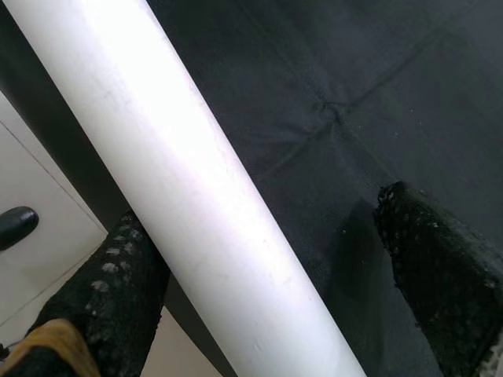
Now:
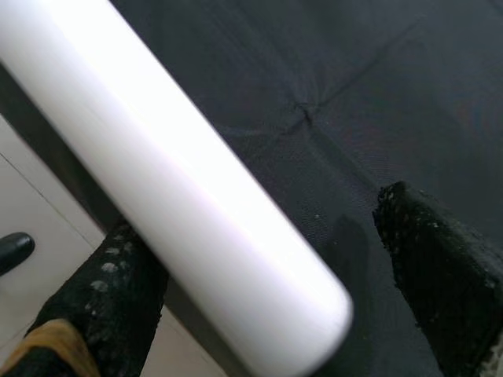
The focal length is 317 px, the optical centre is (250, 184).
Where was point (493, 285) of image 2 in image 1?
on the gripper
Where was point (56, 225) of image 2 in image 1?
[61, 201]
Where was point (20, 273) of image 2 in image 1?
[23, 247]
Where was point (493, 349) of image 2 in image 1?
on the gripper
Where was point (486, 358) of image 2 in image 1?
on the gripper
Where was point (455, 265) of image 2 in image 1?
on the gripper
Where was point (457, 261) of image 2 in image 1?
on the gripper
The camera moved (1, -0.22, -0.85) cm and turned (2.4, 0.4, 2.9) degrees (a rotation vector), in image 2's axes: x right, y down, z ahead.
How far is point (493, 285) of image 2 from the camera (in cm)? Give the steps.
In image 1: it moves with the camera, so can't triangulate
Estimated depth ~ 5.7 cm
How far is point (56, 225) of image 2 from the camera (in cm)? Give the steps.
In image 1: (61, 201)
Lens distortion: small
Without the rotation = (61, 201) rotated by (-2.4, -0.4, -2.9) degrees = (59, 224)
Disparity in x = 59 - 56 = 3 px, too small to triangulate
Estimated depth ~ 64.4 cm
